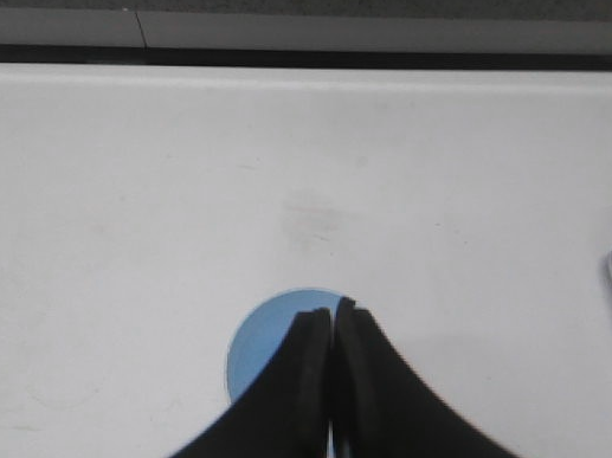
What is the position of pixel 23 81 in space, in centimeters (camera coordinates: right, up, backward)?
(-20.3, 10.7, -42.9)

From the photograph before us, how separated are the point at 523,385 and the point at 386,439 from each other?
294 millimetres

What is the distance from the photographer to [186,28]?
0.413m

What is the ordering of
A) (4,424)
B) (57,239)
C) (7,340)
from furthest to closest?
(57,239), (7,340), (4,424)

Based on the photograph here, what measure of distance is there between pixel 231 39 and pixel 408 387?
378 mm

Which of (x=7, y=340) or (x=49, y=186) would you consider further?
(x=49, y=186)

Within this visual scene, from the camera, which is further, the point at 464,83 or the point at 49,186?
the point at 464,83

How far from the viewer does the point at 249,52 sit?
0.439m

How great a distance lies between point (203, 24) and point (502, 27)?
21.2cm

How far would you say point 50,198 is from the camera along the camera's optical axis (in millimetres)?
386

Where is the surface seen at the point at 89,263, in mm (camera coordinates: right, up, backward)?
(-133, -21, -366)

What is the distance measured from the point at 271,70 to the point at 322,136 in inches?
2.79

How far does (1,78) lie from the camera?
0.429 meters

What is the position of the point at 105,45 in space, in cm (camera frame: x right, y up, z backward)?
(-14.7, 13.5, -43.3)

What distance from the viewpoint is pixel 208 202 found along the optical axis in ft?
1.269

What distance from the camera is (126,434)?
321mm

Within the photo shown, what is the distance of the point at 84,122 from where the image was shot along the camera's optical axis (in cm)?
41.4

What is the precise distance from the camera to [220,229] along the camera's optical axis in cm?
37.8

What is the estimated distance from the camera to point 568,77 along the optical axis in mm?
442

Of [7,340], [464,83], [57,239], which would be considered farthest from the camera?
[464,83]

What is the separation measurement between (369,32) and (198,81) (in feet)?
0.429

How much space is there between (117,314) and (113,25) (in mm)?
203
